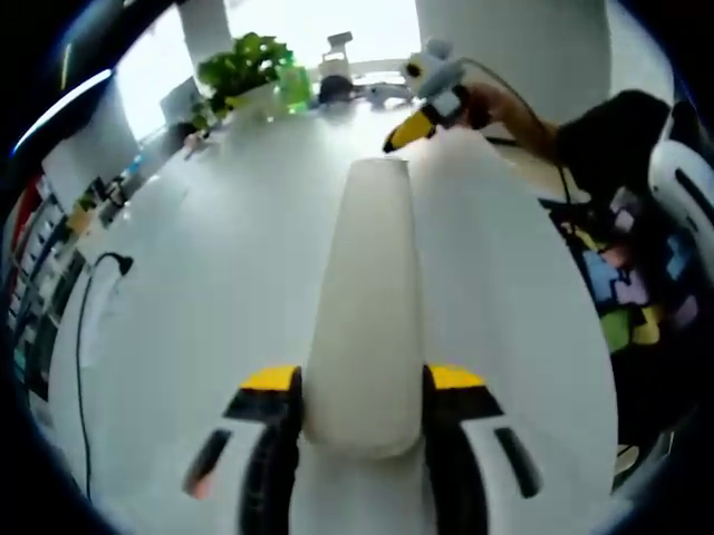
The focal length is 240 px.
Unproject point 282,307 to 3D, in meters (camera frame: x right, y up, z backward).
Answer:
(-0.059, -0.031, -0.163)

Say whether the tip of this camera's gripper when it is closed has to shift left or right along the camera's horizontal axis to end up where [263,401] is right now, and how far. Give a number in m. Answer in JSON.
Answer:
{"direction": "left", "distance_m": 0.038}

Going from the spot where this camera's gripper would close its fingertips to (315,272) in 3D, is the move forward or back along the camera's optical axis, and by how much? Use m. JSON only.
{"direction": "forward", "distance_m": 0.055}

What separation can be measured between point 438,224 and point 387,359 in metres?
0.134

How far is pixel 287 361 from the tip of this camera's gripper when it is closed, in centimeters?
4.9

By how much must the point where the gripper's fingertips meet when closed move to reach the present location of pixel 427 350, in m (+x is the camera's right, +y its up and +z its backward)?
(0.041, -0.001, -0.005)

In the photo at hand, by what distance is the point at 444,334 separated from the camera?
0.134 m

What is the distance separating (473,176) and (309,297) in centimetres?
22.3

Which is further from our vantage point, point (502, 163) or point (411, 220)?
point (502, 163)

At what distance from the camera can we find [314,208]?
0.234 metres

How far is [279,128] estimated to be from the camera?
1.652 feet

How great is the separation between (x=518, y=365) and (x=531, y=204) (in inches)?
6.98

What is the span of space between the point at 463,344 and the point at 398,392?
58mm

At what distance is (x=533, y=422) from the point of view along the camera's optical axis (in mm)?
85

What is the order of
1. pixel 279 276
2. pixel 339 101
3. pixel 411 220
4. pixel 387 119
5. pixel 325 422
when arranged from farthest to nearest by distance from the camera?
pixel 339 101 > pixel 387 119 > pixel 279 276 > pixel 411 220 > pixel 325 422

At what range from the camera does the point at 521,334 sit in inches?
4.81

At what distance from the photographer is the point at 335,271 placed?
0.445 ft

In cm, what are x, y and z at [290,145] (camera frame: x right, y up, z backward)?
(-13.8, 22.6, -38.6)

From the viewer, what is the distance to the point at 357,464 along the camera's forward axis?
91 millimetres

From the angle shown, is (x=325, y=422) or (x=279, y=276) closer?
(x=325, y=422)

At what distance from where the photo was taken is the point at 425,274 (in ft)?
0.538

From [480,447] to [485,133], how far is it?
2570 millimetres

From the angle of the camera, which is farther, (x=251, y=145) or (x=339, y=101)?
(x=339, y=101)

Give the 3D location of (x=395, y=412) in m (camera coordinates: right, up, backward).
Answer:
(0.014, -0.065, -0.087)

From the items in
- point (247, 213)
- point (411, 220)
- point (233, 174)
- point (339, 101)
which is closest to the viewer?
point (411, 220)

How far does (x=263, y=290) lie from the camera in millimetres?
176

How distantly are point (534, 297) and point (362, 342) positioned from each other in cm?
13.0
